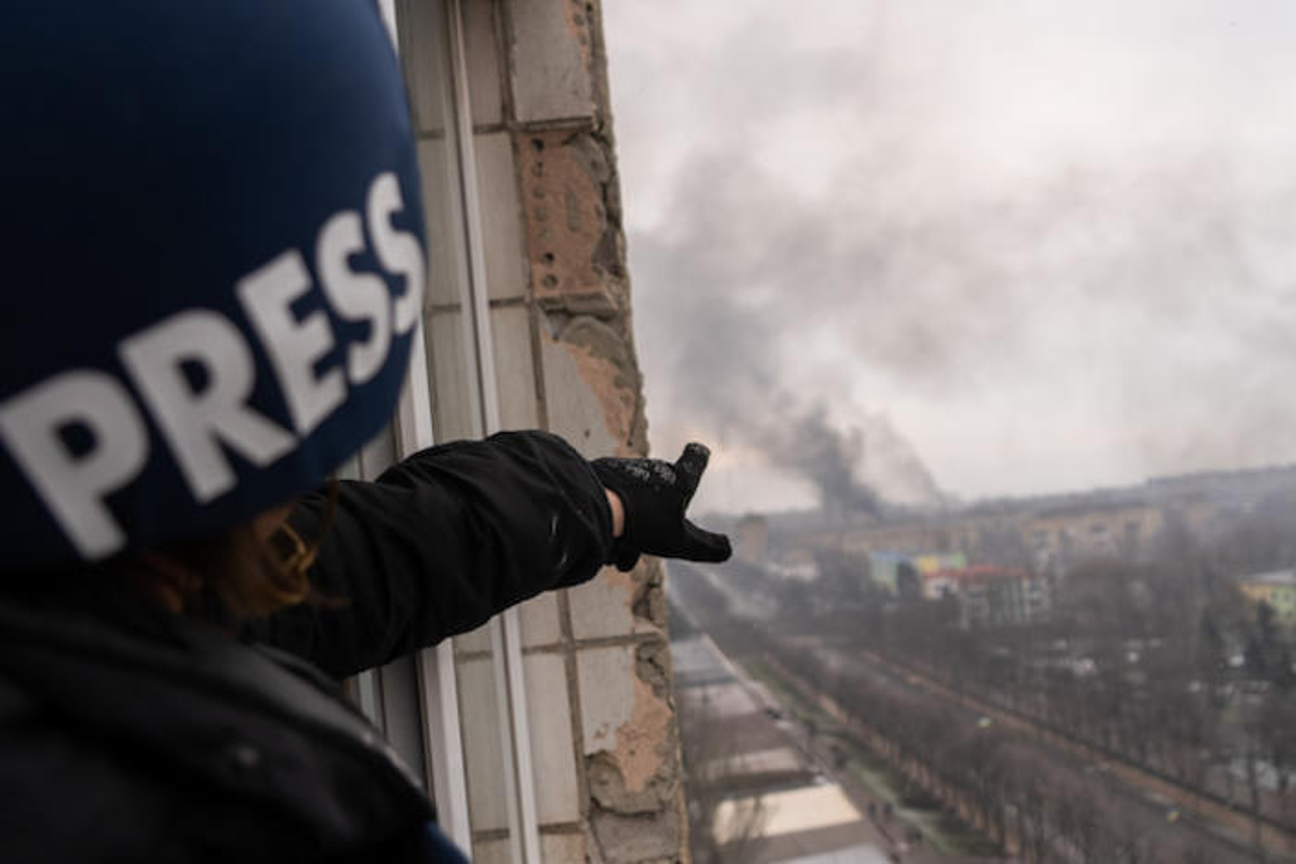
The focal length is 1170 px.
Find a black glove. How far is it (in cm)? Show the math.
Position in the image: (660, 508)
Edges: (630, 460), (693, 560)
Size in pixels = √((693 - 630)² + (560 - 460)²) = 118 px
Real size ≈ 9.3 cm
Distance = focal length × real size / size in pixels = 1170 × 9.3 / 118 = 92.2 cm
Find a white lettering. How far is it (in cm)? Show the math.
Position in the image: (205, 403)
Edges: (167, 320), (233, 484)
Size in pixels = √((233 - 167)² + (484 - 320)²) = 177 px
Real size ≈ 8.1 cm
Distance = focal length × real size / size in pixels = 1170 × 8.1 / 177 = 53.5 cm
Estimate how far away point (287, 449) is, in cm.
55.8
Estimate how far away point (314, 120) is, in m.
0.558
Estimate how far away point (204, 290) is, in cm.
52.7
